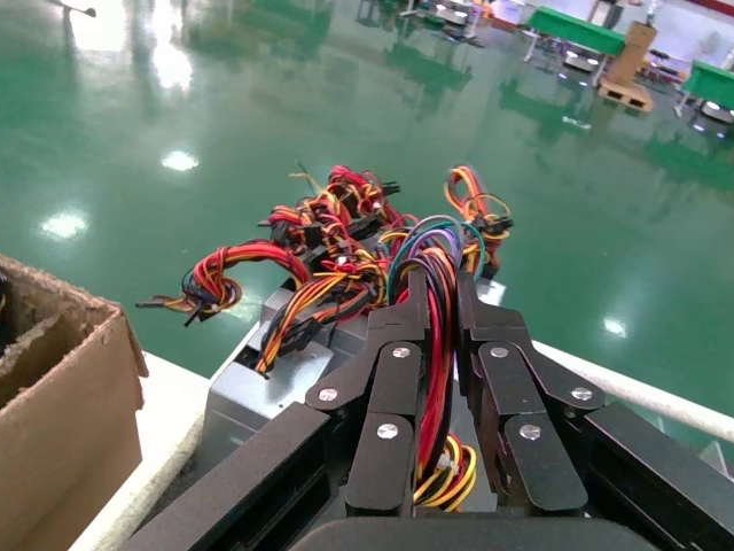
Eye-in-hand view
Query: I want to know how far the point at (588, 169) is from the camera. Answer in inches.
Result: 122.1 in
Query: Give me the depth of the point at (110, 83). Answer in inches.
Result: 111.5 in
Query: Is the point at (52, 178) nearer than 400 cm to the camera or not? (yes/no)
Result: yes
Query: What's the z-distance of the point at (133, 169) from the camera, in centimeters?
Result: 226.6 cm
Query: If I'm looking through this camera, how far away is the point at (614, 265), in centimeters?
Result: 234.1 cm
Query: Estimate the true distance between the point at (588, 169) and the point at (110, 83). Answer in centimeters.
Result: 284.3 cm
